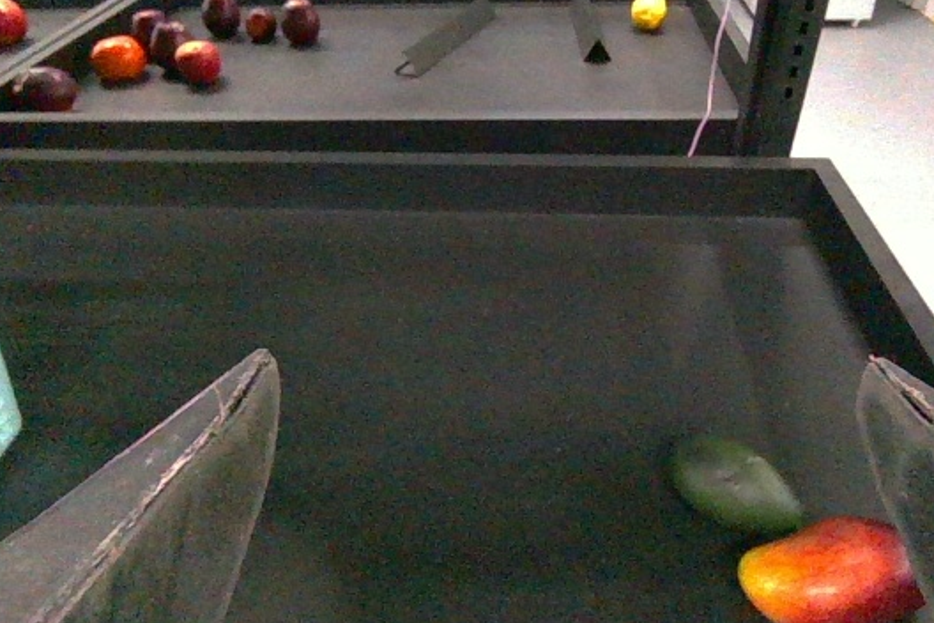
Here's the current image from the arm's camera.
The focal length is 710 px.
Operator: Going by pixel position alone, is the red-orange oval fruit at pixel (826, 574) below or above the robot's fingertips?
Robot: below
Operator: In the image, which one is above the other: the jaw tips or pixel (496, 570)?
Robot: the jaw tips
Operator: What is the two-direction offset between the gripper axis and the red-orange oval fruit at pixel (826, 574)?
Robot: 18.7cm to the right and 33.3cm down
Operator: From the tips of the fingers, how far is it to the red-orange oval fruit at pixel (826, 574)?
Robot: 42.6cm
